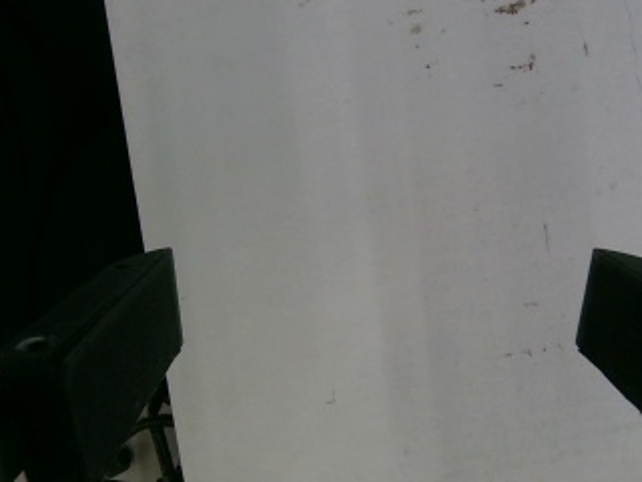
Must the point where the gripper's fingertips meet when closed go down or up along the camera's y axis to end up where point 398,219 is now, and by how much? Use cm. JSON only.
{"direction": "up", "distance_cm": 2.1}

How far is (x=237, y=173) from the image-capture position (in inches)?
10.29

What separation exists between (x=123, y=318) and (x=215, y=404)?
213 millimetres

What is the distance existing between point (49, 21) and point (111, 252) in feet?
0.686

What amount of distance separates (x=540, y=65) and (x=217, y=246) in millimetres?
213

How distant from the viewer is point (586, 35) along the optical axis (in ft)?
0.772

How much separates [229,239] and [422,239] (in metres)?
0.114

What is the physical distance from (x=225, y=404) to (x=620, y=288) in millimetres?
236

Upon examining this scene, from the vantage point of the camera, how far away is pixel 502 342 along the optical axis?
0.804ft

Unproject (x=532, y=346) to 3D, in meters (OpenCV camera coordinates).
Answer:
(0.121, 0.060, 0.243)

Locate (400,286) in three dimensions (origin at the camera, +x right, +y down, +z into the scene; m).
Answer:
(0.046, 0.026, 0.251)

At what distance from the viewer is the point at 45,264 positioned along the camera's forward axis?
0.375 m

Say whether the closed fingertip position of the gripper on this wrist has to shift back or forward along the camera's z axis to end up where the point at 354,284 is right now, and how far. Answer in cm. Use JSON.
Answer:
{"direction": "forward", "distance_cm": 14.3}

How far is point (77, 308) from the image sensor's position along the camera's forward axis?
73 mm

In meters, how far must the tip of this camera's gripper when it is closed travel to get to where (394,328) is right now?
0.150

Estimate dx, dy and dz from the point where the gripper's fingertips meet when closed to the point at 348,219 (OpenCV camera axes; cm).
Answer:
(0.3, -2.1, 14.2)

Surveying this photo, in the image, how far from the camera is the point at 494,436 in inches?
9.72

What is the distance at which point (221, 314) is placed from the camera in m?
0.265

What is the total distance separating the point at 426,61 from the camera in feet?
0.808

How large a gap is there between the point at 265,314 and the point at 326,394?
0.196ft

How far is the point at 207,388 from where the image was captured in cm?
26.7

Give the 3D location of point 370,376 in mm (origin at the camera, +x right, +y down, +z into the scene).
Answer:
(29, 80, 255)
